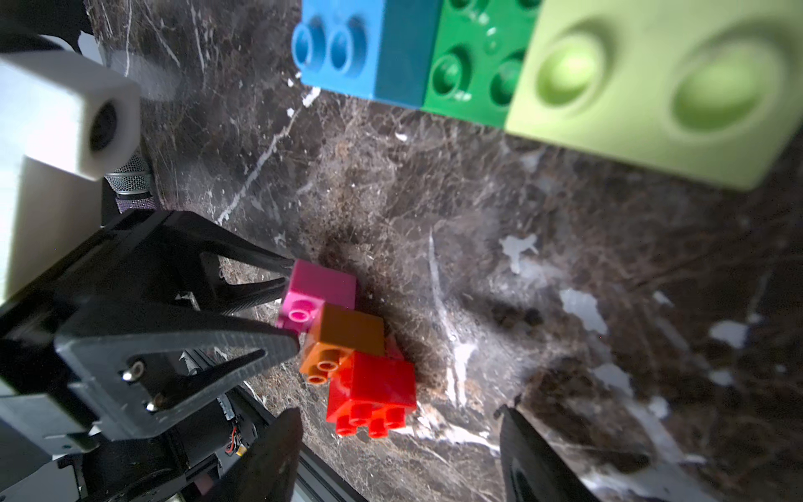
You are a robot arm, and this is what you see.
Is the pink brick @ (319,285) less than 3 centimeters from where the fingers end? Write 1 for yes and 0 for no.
0

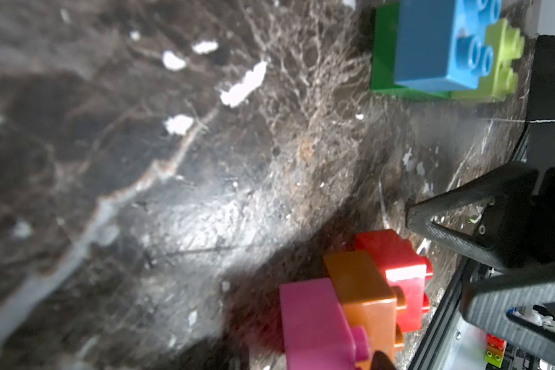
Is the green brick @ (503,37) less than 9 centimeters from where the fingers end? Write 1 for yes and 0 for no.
0

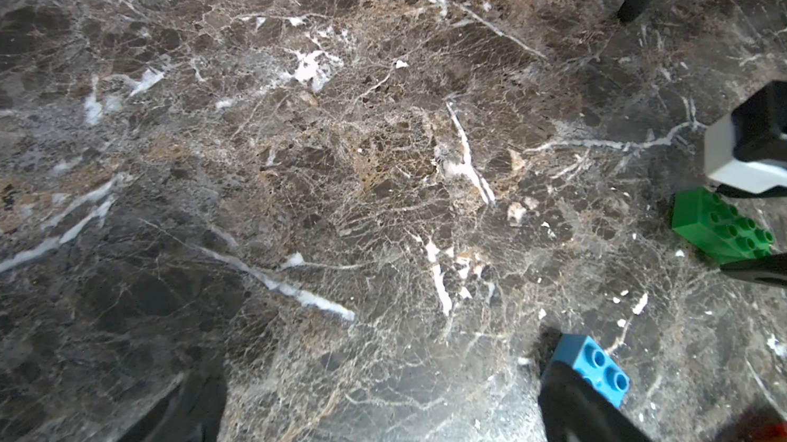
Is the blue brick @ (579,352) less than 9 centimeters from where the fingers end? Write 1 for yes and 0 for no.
0

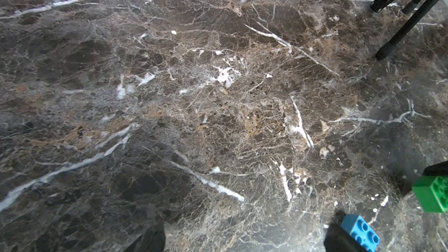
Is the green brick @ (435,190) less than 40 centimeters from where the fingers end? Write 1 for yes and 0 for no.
1

